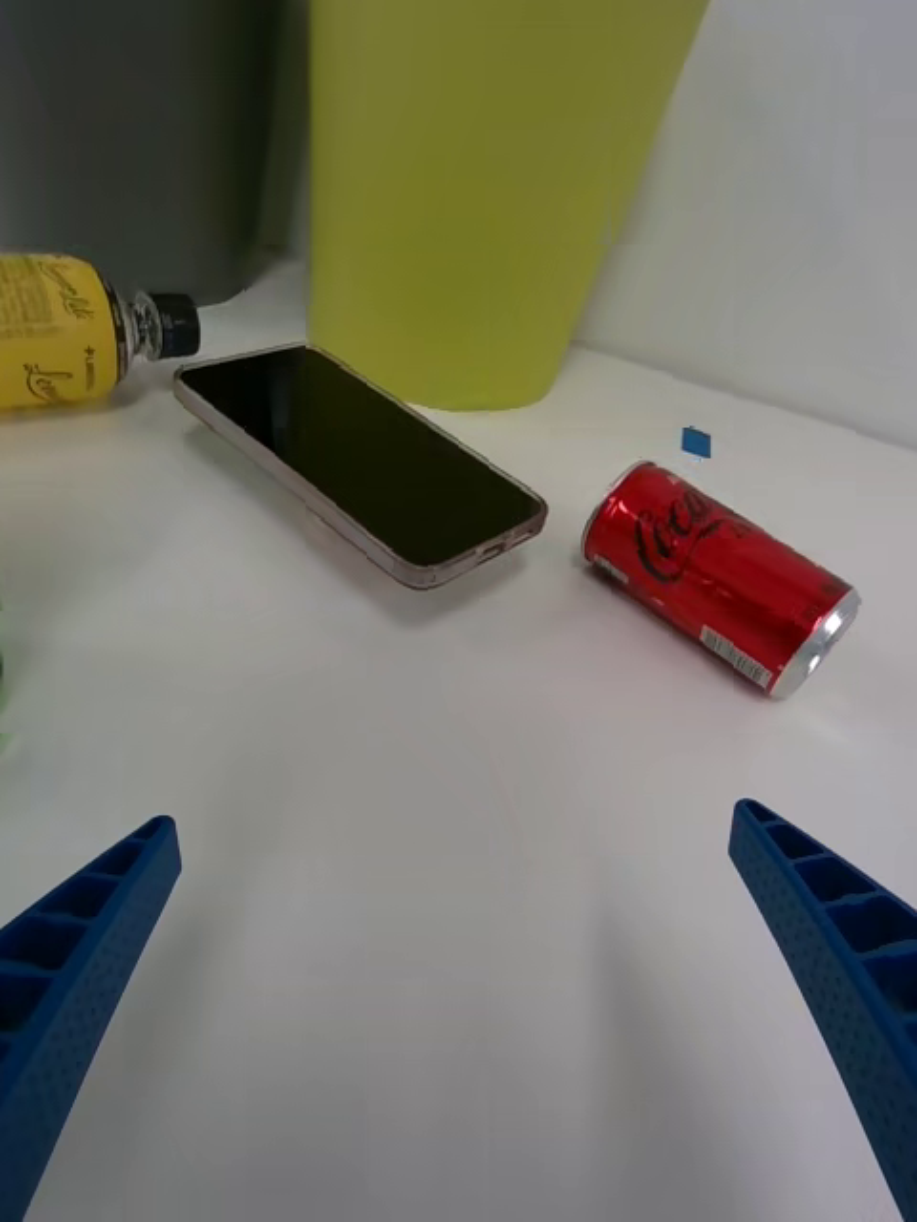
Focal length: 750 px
Operator: Measure the red can at pixel x=719, y=575 for me, longest side. Report lengths in millimeters. Roughly is fine. Tell me briefly.
Robot: close to 106 mm
Operator: I need the width of the red can at pixel x=719, y=575. Report lengths in millimeters. Roughly is fine. Tell me briefly.
Robot: Close to 52 mm.
Operator: From this vantage point, how far off is the red can at pixel x=719, y=575, in millimeters? Roughly is fine. Tell me briefly.
Robot: Looks like 294 mm.
